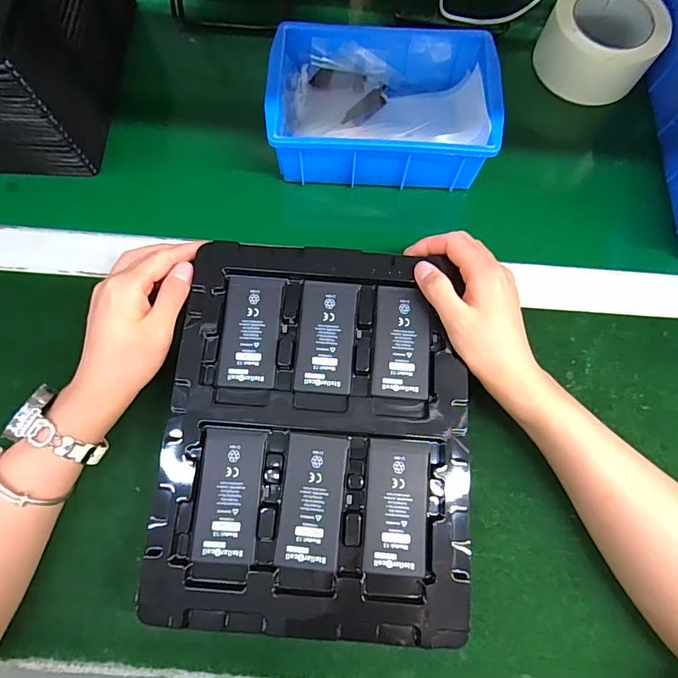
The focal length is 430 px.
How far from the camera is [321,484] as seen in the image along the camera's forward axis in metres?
0.30

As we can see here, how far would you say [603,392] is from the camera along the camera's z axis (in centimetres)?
36.7

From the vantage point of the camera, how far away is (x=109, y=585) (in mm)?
322

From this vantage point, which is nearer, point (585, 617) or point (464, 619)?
point (464, 619)

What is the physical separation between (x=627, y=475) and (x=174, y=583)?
0.31 metres

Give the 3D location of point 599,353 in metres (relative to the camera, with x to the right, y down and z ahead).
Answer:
(0.227, 0.013, 0.375)

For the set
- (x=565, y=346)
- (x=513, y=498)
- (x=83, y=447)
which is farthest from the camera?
(x=565, y=346)

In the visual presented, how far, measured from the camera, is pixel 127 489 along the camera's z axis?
33.8 cm

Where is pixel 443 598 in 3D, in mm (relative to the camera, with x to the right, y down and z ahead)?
(69, 170, 283)

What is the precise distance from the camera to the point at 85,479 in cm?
33.5

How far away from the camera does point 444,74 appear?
1.415 feet

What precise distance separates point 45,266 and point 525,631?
497 mm

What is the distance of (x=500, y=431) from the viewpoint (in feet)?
1.16

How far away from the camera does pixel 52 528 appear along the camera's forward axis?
0.32 metres

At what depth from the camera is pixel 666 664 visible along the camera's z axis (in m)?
0.30

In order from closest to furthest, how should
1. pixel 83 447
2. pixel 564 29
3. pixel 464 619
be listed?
pixel 464 619 < pixel 83 447 < pixel 564 29

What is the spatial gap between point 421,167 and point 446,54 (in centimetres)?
12.9

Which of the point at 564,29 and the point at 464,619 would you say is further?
the point at 564,29

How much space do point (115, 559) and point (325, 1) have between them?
0.65 m

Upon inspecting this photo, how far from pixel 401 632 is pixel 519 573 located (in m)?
0.11

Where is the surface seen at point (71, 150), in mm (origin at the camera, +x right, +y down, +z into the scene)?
(-240, -169, 386)

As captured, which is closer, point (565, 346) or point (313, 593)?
point (313, 593)

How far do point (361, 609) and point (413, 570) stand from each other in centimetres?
4.2
